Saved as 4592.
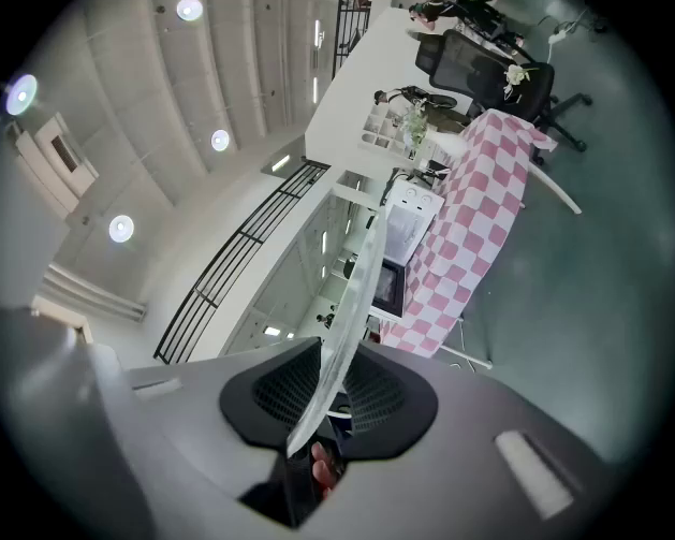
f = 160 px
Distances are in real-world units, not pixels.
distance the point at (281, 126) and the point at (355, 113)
It comes to 3.26 metres.
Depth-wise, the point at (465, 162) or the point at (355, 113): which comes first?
Looks like the point at (465, 162).
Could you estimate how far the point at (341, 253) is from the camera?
Somewhere near 5.49 metres.
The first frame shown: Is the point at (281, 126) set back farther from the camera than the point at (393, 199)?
Yes.
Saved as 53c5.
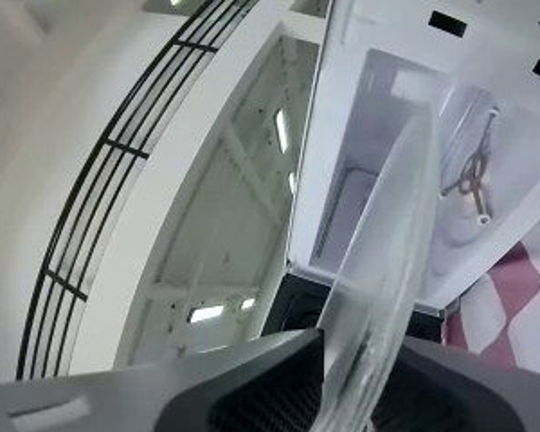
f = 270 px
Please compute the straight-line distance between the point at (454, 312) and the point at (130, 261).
Roughly 2.47 metres in a straight line.
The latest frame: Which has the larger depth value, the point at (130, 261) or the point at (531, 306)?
That would be the point at (130, 261).
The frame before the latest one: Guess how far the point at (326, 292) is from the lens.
Estimated at 5.68 metres.
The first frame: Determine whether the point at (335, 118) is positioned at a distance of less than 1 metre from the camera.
No.
